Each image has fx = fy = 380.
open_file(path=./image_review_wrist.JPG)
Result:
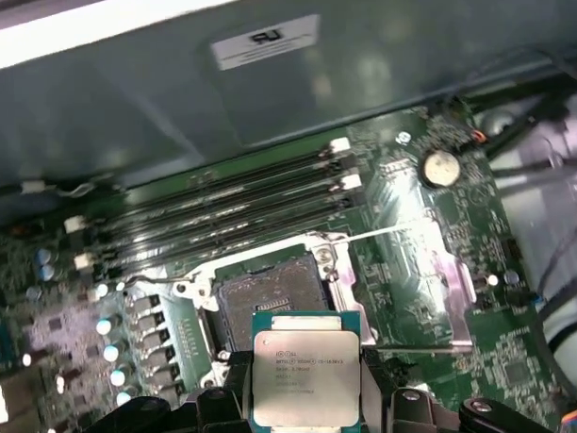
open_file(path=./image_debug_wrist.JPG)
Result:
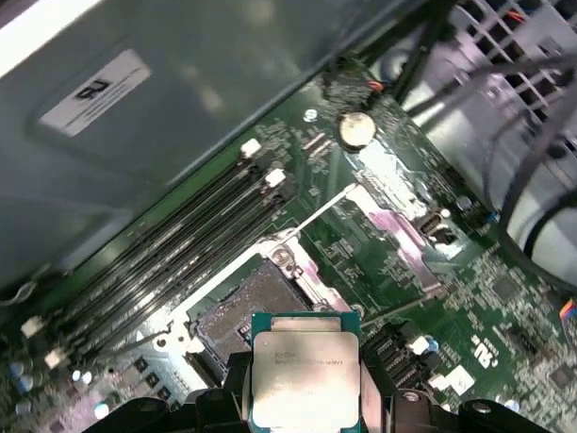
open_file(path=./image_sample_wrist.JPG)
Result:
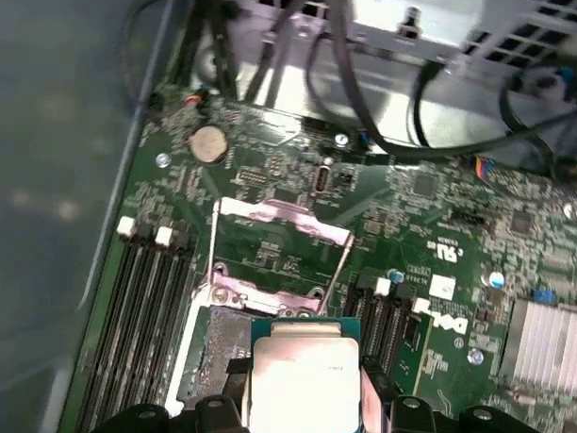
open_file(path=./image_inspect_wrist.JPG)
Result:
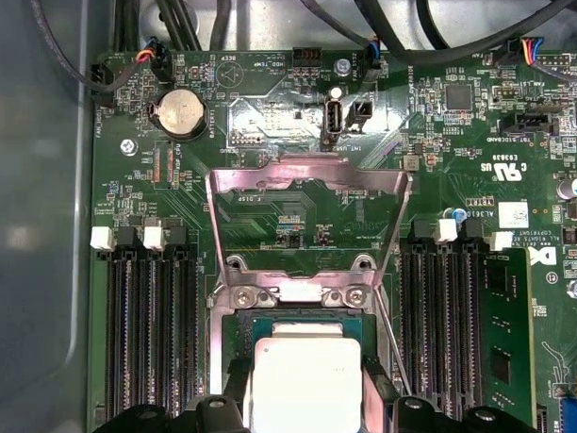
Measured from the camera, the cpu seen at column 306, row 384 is 5.7 in away.
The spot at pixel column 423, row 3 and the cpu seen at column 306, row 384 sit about 6.9 in from each other.
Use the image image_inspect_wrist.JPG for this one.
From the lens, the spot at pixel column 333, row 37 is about 7.1 in away.
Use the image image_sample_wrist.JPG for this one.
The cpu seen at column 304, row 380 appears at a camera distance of 5.7 in.
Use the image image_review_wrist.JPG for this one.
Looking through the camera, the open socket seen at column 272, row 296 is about 8.2 in away.
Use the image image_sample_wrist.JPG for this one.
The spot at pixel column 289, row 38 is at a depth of 9.1 in.
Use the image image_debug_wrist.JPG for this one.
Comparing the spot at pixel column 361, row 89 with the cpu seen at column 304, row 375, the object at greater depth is the spot at pixel column 361, row 89.
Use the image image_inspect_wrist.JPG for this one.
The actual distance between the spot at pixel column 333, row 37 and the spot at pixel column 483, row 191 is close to 3.9 in.
